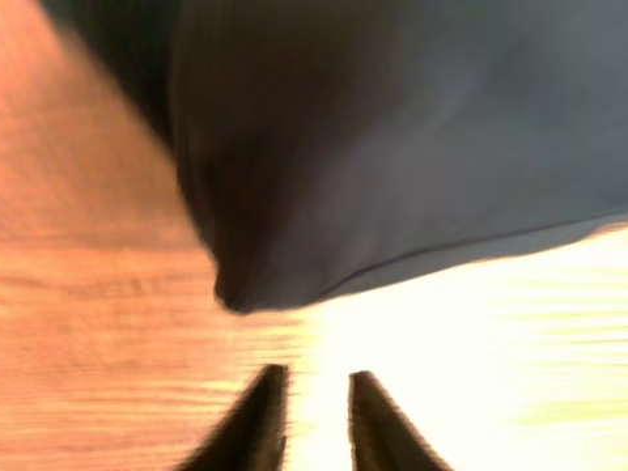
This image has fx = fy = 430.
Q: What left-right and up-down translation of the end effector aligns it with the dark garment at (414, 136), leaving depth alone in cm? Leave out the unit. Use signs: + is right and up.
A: [2.6, 4.6]
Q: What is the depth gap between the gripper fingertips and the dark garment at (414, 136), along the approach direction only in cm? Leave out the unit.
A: 4.2
